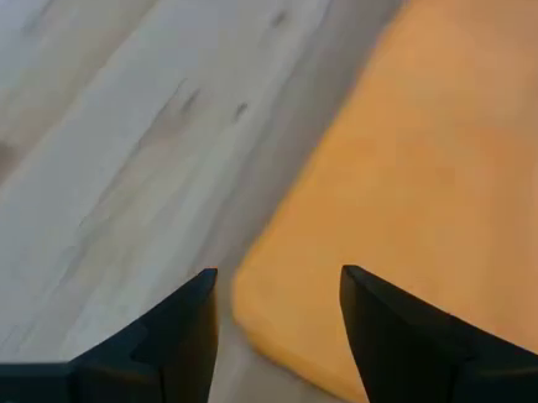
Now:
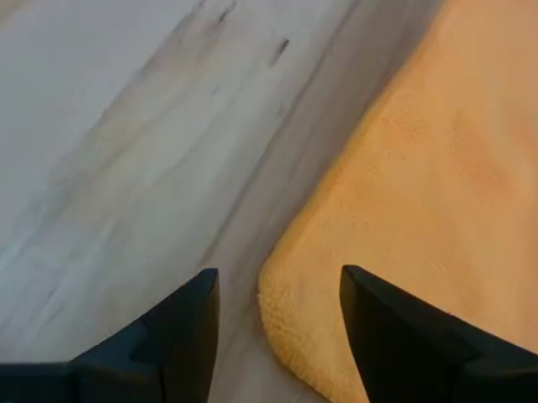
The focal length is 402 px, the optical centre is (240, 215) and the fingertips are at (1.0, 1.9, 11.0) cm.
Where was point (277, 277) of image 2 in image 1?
[247, 282]
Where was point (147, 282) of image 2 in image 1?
[146, 300]
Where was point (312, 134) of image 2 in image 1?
[272, 167]
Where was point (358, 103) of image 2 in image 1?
[310, 136]
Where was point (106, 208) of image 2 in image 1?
[114, 250]
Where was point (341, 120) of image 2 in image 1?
[297, 152]
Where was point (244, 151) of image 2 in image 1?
[216, 190]
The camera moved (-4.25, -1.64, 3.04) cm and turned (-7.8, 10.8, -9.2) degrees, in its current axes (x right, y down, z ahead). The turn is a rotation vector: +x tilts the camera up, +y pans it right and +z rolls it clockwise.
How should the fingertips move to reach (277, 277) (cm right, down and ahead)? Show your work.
Same point in image 1: (247, 282)
Lens distortion: small
With the camera's turn undone = (247, 282) rotated by (7.8, -10.8, 9.2) degrees = (165, 222)
Disparity in x = 165 - 277 = -112 px
Pixels from centre = 165 - 240 = -75 px
Depth = (focal length * move right - pixels from centre * move ahead) / disparity = (402 * (-4.25) - (-75) * 3.04) / (-112) = (-1708.5 - (-228)) / (-112) = -1480.5 / (-112) = 13.2 cm
Right of the camera = (x - centre x) * depth / focal length = (277 - 240) * 13.2 / 402 = 1.2 cm
Down from the camera = (y - centre y) * depth / focal length = (277 - 215) * 13.2 / 402 = 2.0 cm
Offset = (right, down, depth) - fingertips = (1.2, 2.0, 13.2) - (1.0, 1.9, 11.0) = (0.2, 0.1, 2.2) cm
Would closing now pinch that exact spot? no
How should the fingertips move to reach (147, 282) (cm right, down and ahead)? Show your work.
Same point in image 1: (146, 300)
Lens distortion: small
With the camera's turn undone = (146, 300) rotated by (7.8, -10.8, 9.2) degrees = (55, 225)
Disparity in x = 55 - 147 = -92 px
Pixels from centre = 55 - 240 = -185 px
Depth = (focal length * move right - pixels from centre * move ahead) / disparity = (402 * (-4.25) - (-185) * 3.04) / (-92) = (-1708.5 - (-562.4)) / (-92) = -1146.1 / (-92) = 12.5 cm
Right of the camera = (x - centre x) * depth / focal length = (147 - 240) * 12.5 / 402 = -2.9 cm
Down from the camera = (y - centre y) * depth / focal length = (282 - 215) * 12.5 / 402 = 2.1 cm
Offset = (right, down, depth) - fingertips = (-2.9, 2.1, 12.5) - (1.0, 1.9, 11.0) = (-3.9, 0.2, 1.5) cm
Would closing now pinch that exact spot? maybe
